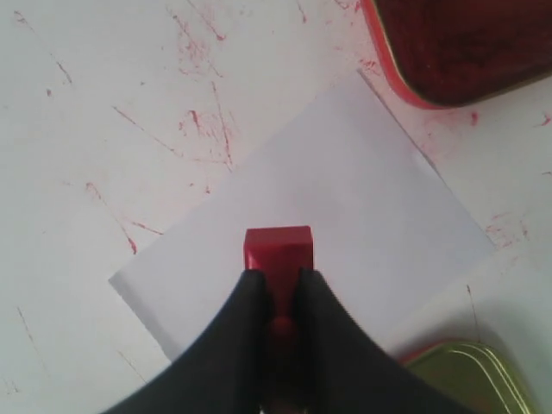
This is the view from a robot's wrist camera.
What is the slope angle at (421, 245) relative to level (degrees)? 1
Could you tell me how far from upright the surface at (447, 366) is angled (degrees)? 89
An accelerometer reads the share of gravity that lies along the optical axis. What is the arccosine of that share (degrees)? 7
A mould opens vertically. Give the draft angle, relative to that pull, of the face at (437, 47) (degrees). 67
